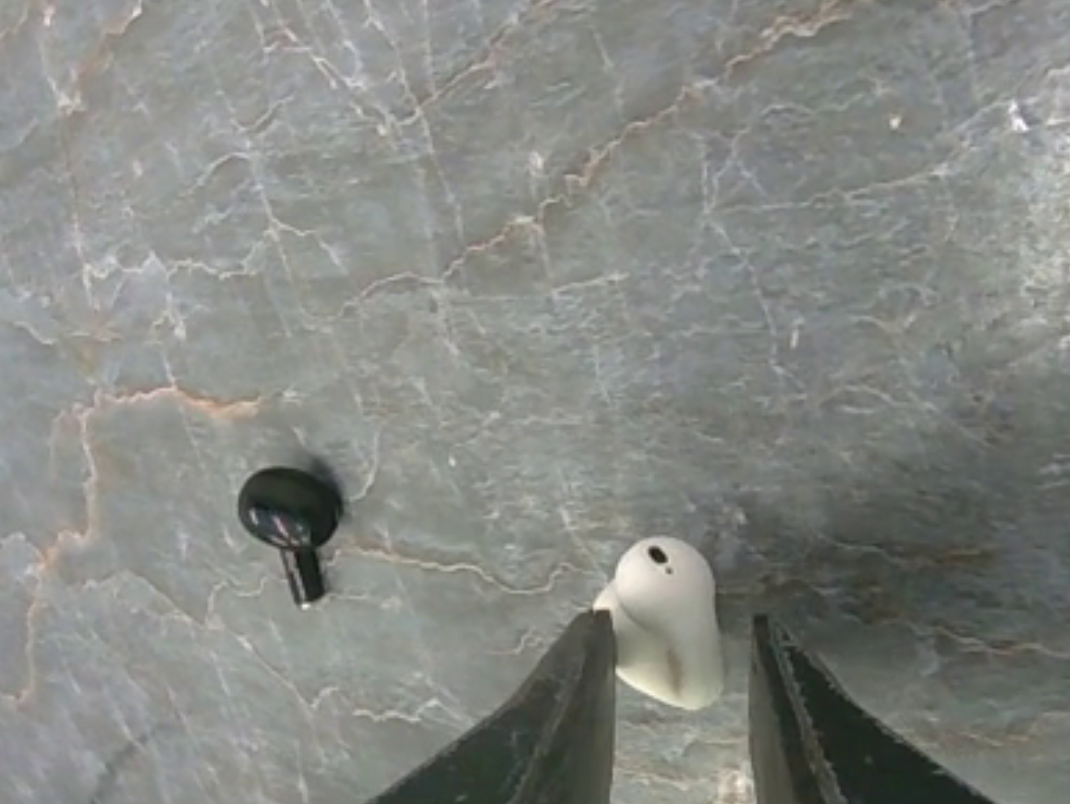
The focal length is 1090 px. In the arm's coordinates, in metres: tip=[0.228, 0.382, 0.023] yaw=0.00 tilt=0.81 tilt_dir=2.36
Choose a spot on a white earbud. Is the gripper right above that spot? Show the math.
White earbud: pixel (658, 597)
Spot straight below the gripper: (692, 634)
Offset right in the picture: about -0.005 m
Offset up in the picture: about 0.006 m
Picture right, in the arm's axes = (cos(yaw), sin(yaw)) = (cos(0.00), sin(0.00)) = (1.000, 0.000)
Picture up, in the arm's axes = (-sin(yaw), cos(yaw)) = (0.000, 1.000)
Move = offset right * picture right + offset up * picture up = -0.005 * (1.000, 0.000) + 0.006 * (0.000, 1.000) = (-0.005, 0.006) m
Goal = tip + move = (0.228, 0.382) + (-0.005, 0.006) = (0.223, 0.388) m
Distance to move = sqrt((-0.005)^2 + 0.006^2) = 0.008 m
Lined up (within 0.02 m)? 0.008 < 0.02, so yes
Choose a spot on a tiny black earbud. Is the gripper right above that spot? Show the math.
Tiny black earbud: pixel (289, 505)
Spot straight below the gripper: (692, 634)
Offset right in the picture: about -0.093 m
Offset up in the picture: about 0.000 m
Picture right, in the arm's axes = (cos(yaw), sin(yaw)) = (cos(0.00), sin(0.00)) = (1.000, 0.000)
Picture up, in the arm's axes = (-sin(yaw), cos(yaw)) = (0.000, 1.000)
Move = offset right * picture right + offset up * picture up = -0.093 * (1.000, 0.000) + 0.000 * (0.000, 1.000) = (-0.093, 0.000) m
Goal = tip + move = (0.228, 0.382) + (-0.093, 0.000) = (0.135, 0.382) m
Distance to move = sqrt((-0.093)^2 + 0.000^2) = 0.093 m
Lined up (within 0.02 m)? 0.093 >= 0.02, so no
